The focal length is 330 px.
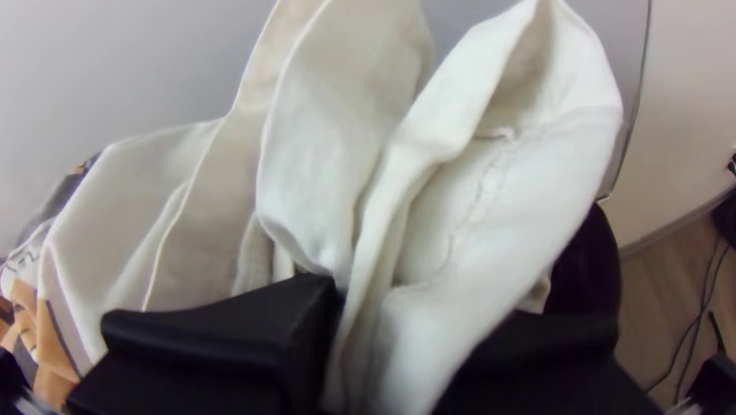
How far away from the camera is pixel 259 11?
24.0 cm

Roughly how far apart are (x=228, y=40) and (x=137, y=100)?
5.16 inches

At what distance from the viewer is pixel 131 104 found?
0.937ft

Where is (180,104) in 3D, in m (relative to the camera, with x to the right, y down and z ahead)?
(-0.201, -0.107, 0.301)

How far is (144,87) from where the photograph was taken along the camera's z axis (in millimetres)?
274

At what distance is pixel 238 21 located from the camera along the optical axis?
0.799 feet

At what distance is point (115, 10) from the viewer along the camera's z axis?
0.197m

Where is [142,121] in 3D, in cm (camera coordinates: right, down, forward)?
(-25.8, -9.4, 30.6)

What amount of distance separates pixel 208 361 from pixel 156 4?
1.011ft

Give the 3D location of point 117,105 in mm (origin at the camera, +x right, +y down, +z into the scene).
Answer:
(-282, -109, 281)

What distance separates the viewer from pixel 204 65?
0.272 metres

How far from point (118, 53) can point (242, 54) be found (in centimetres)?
13.7

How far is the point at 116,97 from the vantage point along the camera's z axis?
0.272m

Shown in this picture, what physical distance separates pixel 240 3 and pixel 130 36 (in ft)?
0.387

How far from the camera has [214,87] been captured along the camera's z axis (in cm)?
29.4

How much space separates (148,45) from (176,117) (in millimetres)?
93

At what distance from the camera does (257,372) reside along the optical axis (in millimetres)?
40
